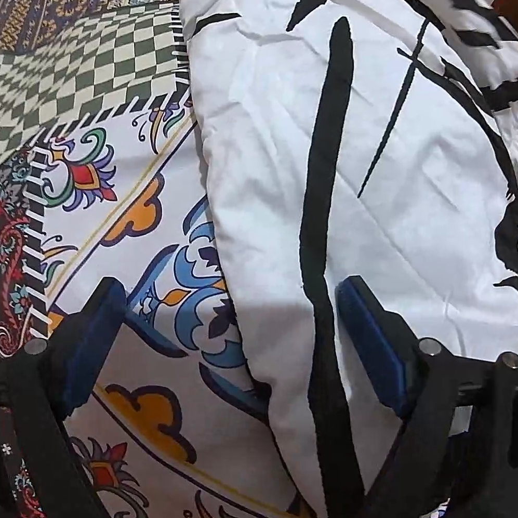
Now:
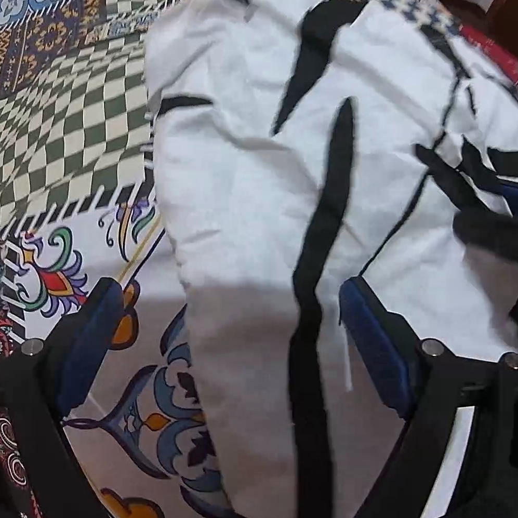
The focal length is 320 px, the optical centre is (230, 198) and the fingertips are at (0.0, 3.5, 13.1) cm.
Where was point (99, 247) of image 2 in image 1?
[131, 142]
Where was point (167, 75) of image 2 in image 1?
[200, 7]
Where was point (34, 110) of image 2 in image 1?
[59, 57]
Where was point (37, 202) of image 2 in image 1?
[67, 116]
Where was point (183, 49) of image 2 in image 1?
out of view
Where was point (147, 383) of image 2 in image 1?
[167, 264]
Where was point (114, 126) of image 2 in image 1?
[143, 61]
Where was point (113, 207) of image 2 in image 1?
[146, 111]
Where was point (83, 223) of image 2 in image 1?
[117, 123]
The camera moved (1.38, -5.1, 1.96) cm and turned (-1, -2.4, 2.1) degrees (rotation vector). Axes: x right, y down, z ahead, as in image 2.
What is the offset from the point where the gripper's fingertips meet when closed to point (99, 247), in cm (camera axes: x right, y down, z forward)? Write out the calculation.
Same point in image 1: (131, 142)
Lens distortion: small
Without the rotation = (131, 142) rotated by (1, 2.4, -2.1) degrees = (143, 140)
Parallax in y = 140 - 247 = -107 px
Pixels from centre = 140 - 198 = -58 px
Depth = (focal length * move down - pixels from centre * move ahead) / parallax = (320 * (-5.1) - (-58) * 1.96) / (-107) = (-1632 - (-113.68)) / (-107) = -1518.32 / (-107) = 14.2 cm
Right of the camera: about -6.2 cm
Down from the camera: about 2.3 cm
Offset = (right, down, depth) - fingertips = (-6.2, 2.3, 14.2) - (0.0, 3.5, 13.1) = (-6.2, -1.2, 1.1) cm
Would closing now pinch that exact spot? no
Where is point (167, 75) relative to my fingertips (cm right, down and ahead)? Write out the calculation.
Same point in image 1: (200, 7)
Lens distortion: too large to triangulate
Estimated depth: about 11.8 cm
Right of the camera: about -2.5 cm
Down from the camera: about -4.9 cm
Offset = (right, down, depth) - fingertips = (-2.5, -4.9, 11.8) - (0.0, 3.5, 13.1) = (-2.5, -8.4, -1.3) cm
Would closing now pinch that exact spot? no
